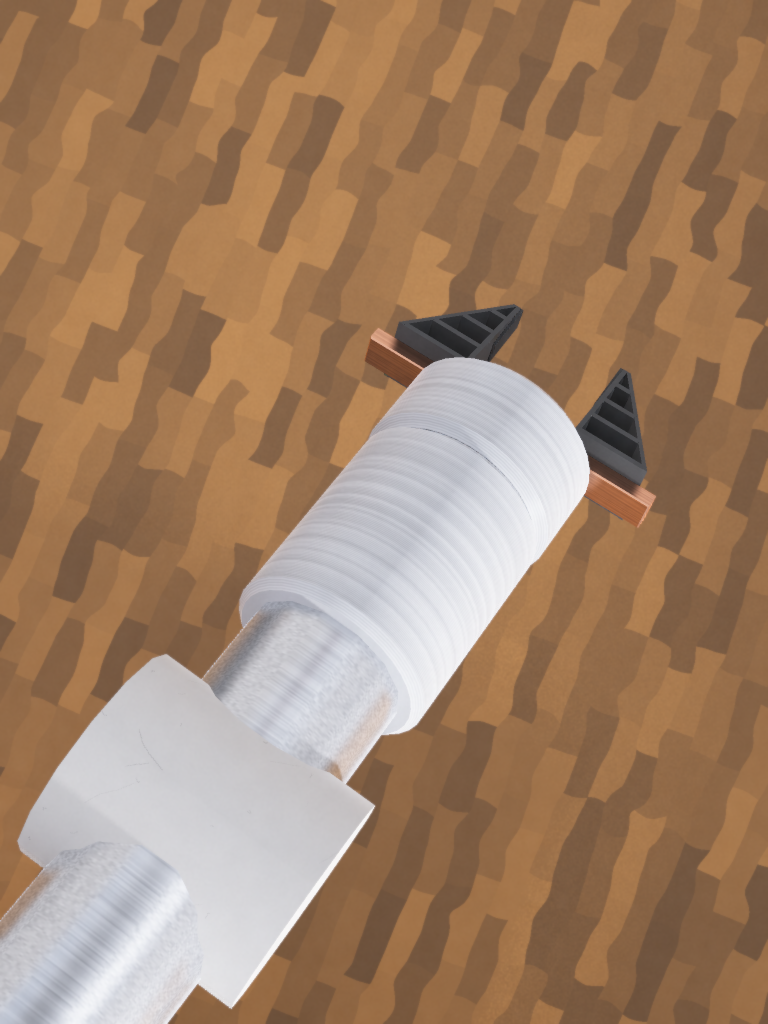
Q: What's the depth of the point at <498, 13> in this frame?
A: 1.64 m
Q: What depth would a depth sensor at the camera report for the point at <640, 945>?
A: 1.49 m
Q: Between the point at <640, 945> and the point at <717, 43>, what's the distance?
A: 0.77 m
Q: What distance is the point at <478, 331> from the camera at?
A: 0.67 m
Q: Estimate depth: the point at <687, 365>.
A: 1.58 m
